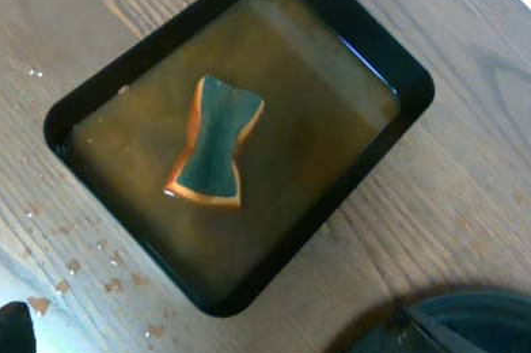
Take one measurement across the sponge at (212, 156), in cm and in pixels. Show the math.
Real size: about 9.2 cm
Edge pixels: (200, 202), (232, 87)
Size in the image = sqrt((232 - 200)^2 + (202 - 87)^2) = 119 px
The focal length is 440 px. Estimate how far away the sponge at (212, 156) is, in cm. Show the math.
Distance = focal length * real size / size in the image = 440 * 9.2 / 119 = 34.0 cm
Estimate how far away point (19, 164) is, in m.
0.323
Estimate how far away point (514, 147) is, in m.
0.414
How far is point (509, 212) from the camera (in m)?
0.394
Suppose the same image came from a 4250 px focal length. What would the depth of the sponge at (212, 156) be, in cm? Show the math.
Distance = focal length * real size / size in the image = 4250 * 9.2 / 119 = 328.6 cm
